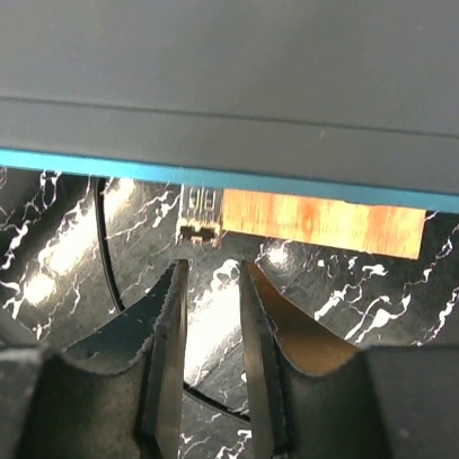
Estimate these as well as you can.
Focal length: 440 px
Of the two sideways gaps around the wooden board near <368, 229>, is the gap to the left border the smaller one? no
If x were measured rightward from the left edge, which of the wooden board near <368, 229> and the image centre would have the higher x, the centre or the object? the object
